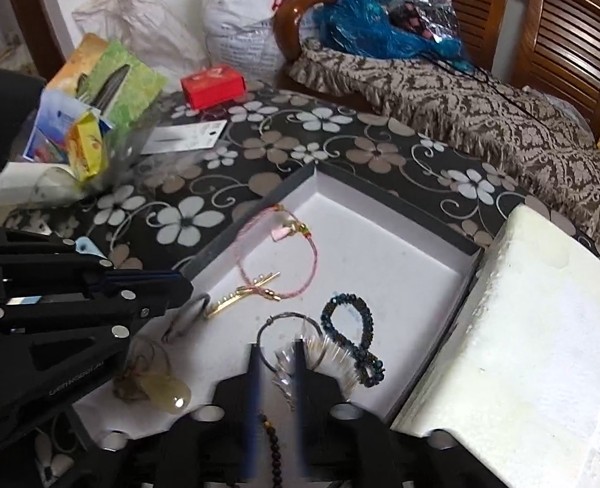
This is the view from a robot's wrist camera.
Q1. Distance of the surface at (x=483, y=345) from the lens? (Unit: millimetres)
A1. roughly 116mm

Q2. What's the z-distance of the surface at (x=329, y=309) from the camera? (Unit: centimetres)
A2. roughly 22.8cm

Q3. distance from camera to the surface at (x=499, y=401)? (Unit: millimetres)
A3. roughly 100mm

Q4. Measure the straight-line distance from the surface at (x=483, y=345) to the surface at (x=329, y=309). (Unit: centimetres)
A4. roughly 12.7cm

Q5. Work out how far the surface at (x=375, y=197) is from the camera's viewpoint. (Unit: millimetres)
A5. roughly 264mm

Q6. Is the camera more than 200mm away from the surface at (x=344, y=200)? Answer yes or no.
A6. yes

